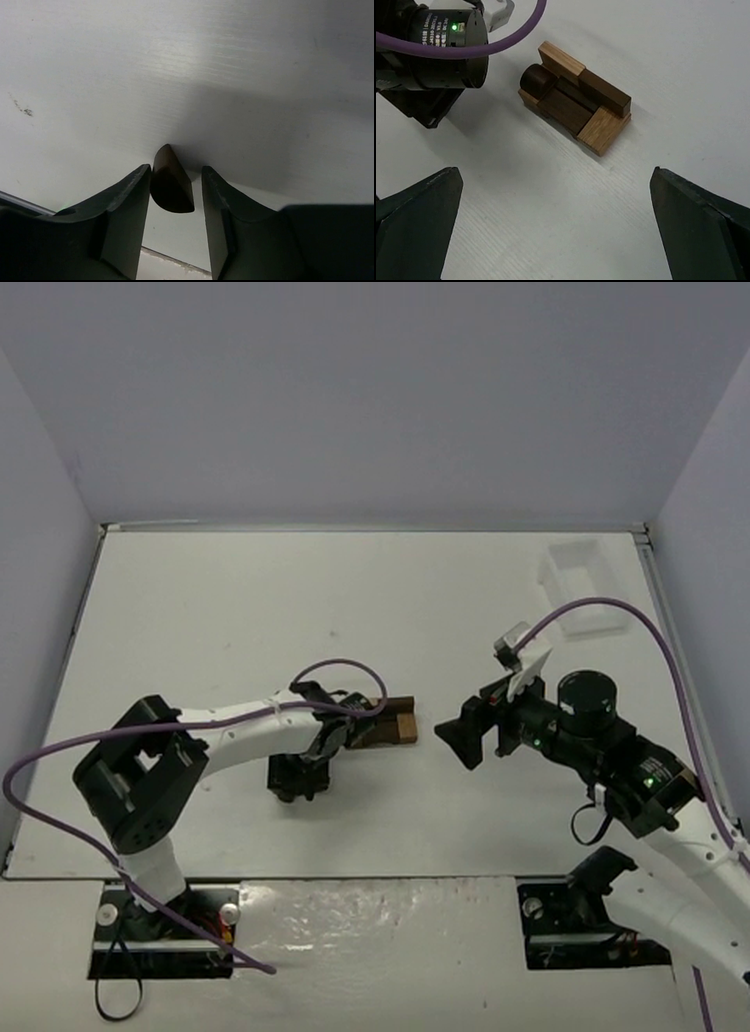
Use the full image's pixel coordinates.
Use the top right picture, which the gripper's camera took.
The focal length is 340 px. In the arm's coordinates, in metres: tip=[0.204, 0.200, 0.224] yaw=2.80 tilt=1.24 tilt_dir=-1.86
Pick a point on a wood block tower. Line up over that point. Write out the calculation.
Wood block tower: pixel (577, 100)
Spot straight below the gripper: (590, 224)
Error right in the image: about -0.006 m
Error up in the image: about 0.131 m
Image right, in the arm's axes = (cos(yaw), sin(yaw)) = (cos(2.80), sin(2.80)) = (-0.942, 0.335)
Image up, in the arm's axes = (-sin(yaw), cos(yaw)) = (-0.335, -0.942)
Move = error right * image right + error up * image up = -0.006 * (-0.942, 0.335) + 0.131 * (-0.335, -0.942) = (-0.038, -0.125) m
New position = tip + move = (0.204, 0.200) + (-0.038, -0.125) = (0.166, 0.075) m
Distance to move = sqrt((-0.038)^2 + (-0.125)^2) = 0.131 m
Lined up before moving (within 0.02 m)? 0.131 >= 0.02, so no
